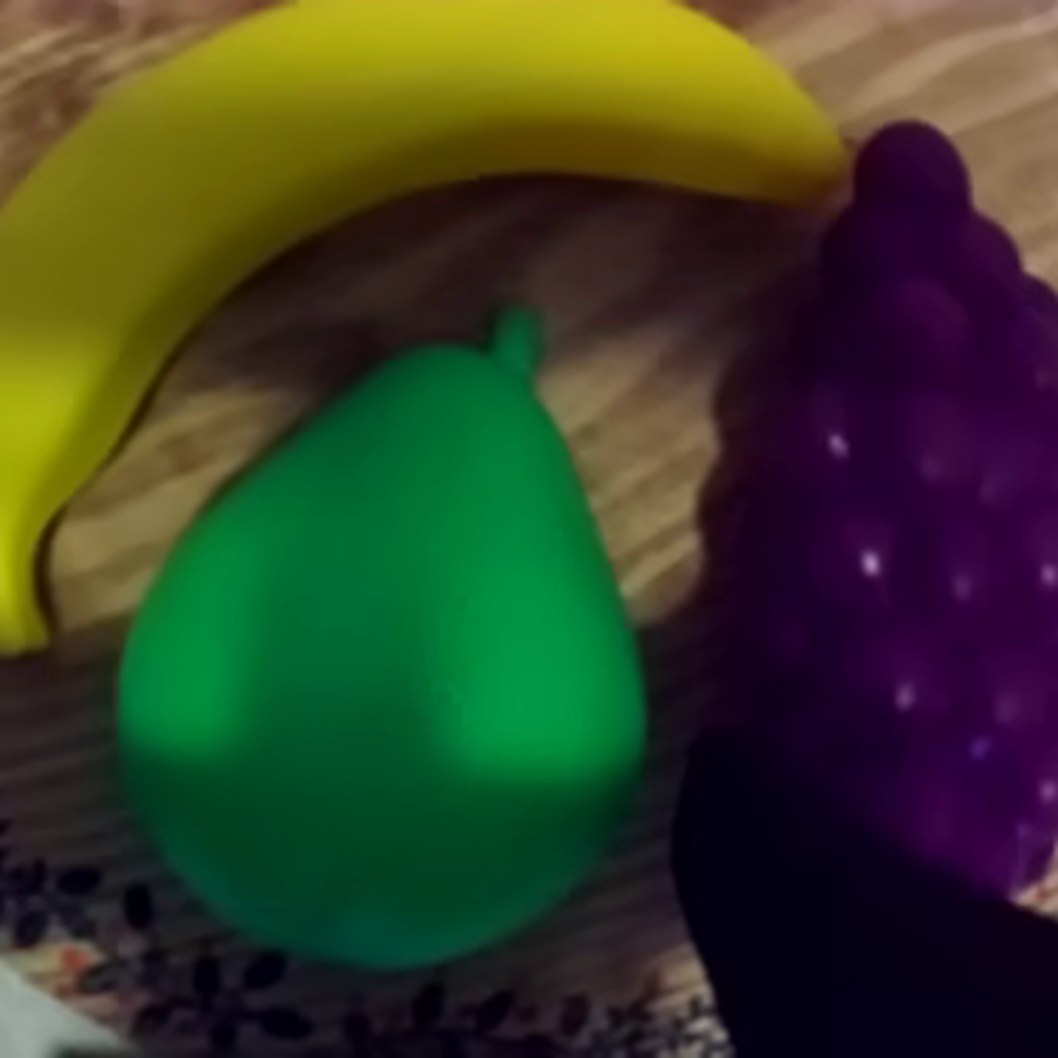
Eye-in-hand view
### If you measured straight from the green pear at (x=384, y=662) to the banana at (x=240, y=201) with a ruler, what would you get (inches)?
~2.5 inches

### Looking at the picture, what's the actual width of the green pear at (x=384, y=662) (inches)?
2.4 inches, roughly.

### Okay, the banana at (x=240, y=201) versus the green pear at (x=384, y=662): which one's closer to the camera?
The closer one is the green pear.

